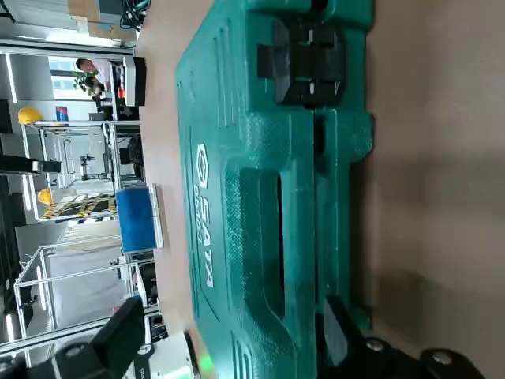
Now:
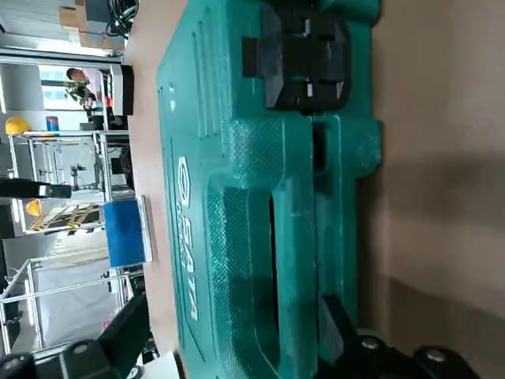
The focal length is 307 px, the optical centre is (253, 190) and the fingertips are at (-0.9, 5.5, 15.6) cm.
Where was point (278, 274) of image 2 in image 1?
[284, 242]
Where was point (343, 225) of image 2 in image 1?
[338, 202]
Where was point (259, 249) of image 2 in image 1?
[268, 223]
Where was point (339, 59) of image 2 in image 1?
[337, 63]
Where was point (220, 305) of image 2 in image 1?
[235, 268]
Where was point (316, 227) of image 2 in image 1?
[315, 203]
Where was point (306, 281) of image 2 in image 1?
[307, 246]
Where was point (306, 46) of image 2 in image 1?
[309, 52]
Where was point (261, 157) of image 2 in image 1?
[272, 143]
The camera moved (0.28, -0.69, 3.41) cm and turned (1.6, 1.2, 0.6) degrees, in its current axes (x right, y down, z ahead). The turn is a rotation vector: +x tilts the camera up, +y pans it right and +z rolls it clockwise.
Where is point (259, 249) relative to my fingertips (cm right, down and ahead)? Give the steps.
In image 1: (268, 223)
Lens distortion: small, but the shift is too small to rely on once the turn is undone
Depth ≈ 18.0 cm
Right of the camera = (x - centre x) · depth / focal length = (259 - 253) · 18.0 / 307 = 0.4 cm
Down from the camera = (y - centre y) · depth / focal length = (249 - 190) · 18.0 / 307 = 3.5 cm
From the fingertips = (right, down, depth) - fingertips = (0.4, 3.5, 18.0) - (-0.9, 5.5, 15.6) = (1.3, -2.0, 2.4) cm
Would closing now pinch that exact spot? no
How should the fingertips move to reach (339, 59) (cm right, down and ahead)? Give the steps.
In image 1: (337, 63)
Lens distortion: small, but the shift is too small to rely on once the turn is undone
Depth ≈ 14.6 cm
Right of the camera = (x - centre x) · depth / focal length = (339 - 253) · 14.6 / 307 = 4.1 cm
Down from the camera = (y - centre y) · depth / focal length = (59 - 190) · 14.6 / 307 = -6.2 cm
From the fingertips = (right, down, depth) - fingertips = (4.1, -6.2, 14.6) - (-0.9, 5.5, 15.6) = (5.0, -11.7, -1.0) cm
Would closing now pinch that exact spot? no
